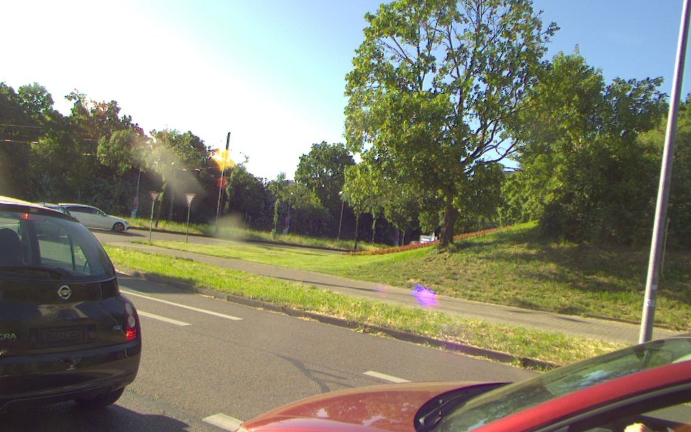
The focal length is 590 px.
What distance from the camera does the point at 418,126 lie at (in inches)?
784

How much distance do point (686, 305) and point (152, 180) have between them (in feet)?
225

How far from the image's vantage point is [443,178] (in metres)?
22.9

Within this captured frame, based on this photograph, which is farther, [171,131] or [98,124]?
[98,124]

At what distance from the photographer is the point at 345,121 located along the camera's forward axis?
22408 millimetres

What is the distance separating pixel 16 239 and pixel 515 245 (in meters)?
20.8

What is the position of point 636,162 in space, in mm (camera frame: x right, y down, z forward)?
(9856, -1710, 21049)

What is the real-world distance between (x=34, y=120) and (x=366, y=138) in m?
53.8

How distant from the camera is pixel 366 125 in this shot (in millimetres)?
21717

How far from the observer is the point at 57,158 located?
228 feet

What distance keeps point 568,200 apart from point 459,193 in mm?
4650

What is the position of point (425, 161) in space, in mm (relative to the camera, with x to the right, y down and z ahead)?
(2848, -1896, 21638)

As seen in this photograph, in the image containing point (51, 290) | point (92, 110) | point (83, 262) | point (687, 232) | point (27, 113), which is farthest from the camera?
point (92, 110)

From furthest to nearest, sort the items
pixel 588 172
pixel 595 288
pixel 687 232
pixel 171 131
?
pixel 171 131 > pixel 588 172 > pixel 687 232 > pixel 595 288

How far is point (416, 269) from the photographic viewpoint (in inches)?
894

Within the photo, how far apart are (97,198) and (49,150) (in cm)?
983

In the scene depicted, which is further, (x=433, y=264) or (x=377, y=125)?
(x=433, y=264)

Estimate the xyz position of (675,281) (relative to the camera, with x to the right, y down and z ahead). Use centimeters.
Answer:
(943, 184, 1773)

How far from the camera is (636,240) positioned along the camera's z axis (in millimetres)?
19873

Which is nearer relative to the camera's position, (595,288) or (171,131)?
(595,288)

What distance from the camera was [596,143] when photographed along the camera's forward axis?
67.7 feet

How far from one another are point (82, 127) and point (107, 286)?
7847 cm

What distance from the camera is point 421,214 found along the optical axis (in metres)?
45.8
